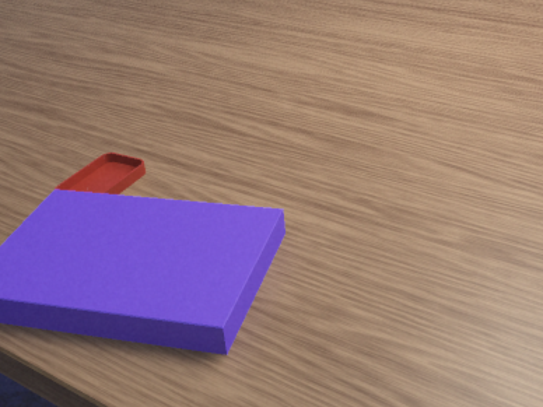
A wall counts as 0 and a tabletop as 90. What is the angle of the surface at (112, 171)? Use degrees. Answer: 89
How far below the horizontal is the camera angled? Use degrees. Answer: 32
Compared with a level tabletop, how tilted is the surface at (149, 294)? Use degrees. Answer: 0
